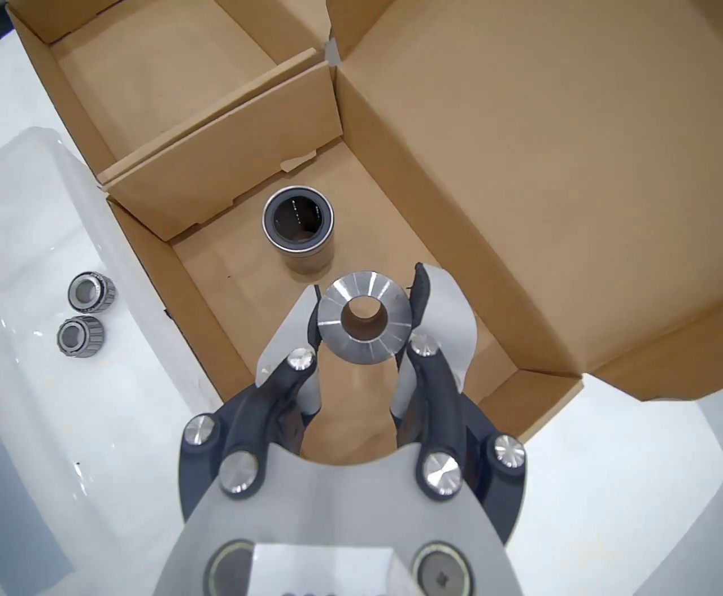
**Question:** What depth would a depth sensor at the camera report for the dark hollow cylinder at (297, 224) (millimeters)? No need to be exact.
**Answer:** 219 mm

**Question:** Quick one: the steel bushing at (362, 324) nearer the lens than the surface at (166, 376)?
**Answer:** yes

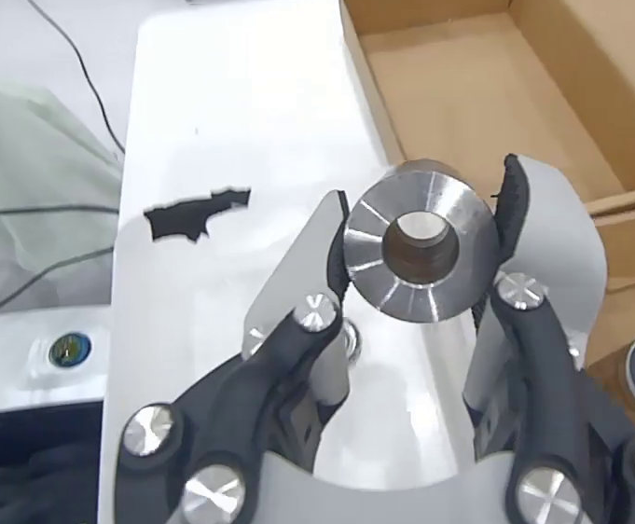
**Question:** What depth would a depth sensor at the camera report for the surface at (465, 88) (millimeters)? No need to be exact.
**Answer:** 424 mm

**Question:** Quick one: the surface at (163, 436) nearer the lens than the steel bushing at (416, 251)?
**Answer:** yes

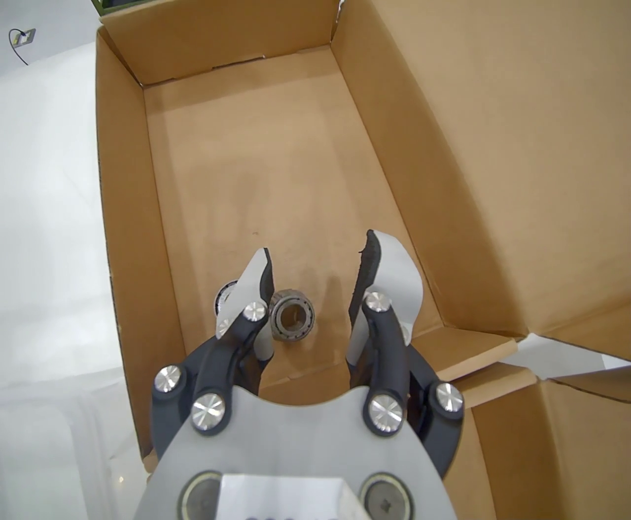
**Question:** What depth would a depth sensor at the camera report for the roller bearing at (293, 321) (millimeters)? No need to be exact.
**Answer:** 170 mm

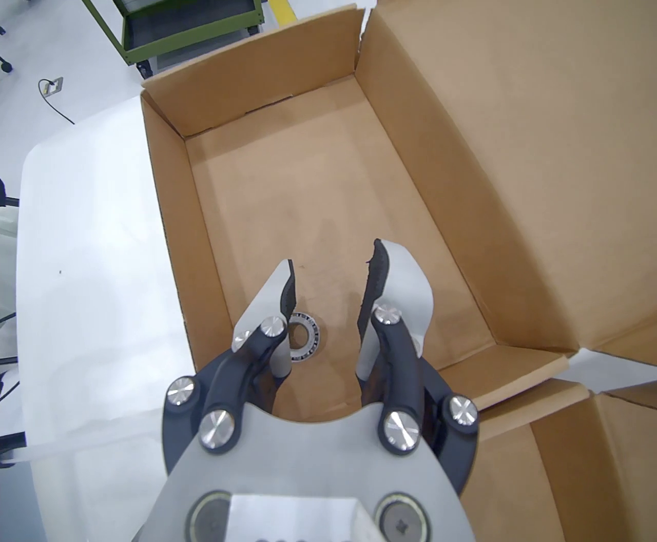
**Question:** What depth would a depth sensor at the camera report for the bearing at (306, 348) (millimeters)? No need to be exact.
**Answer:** 187 mm

